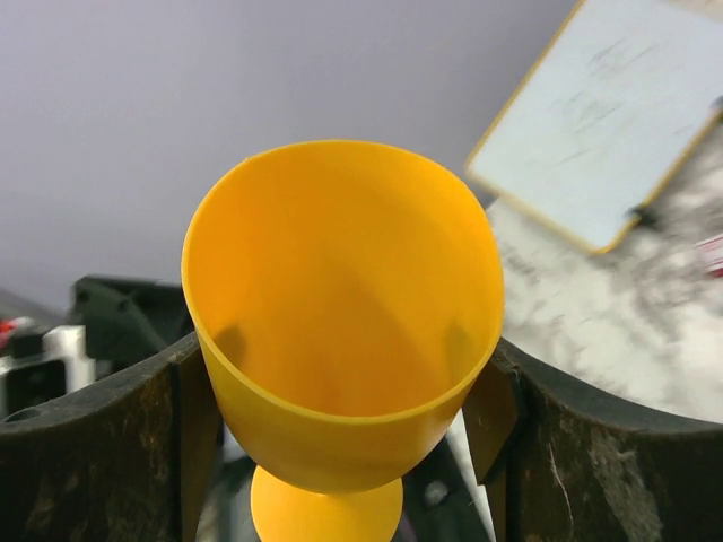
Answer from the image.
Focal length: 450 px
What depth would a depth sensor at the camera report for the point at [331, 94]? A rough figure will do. 0.62 m
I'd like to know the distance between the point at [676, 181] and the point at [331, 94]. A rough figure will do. 0.45 m
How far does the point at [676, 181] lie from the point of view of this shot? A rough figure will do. 0.51 m
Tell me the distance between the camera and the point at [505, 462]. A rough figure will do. 0.10 m
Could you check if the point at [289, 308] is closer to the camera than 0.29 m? yes
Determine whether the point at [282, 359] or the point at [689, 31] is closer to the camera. the point at [282, 359]
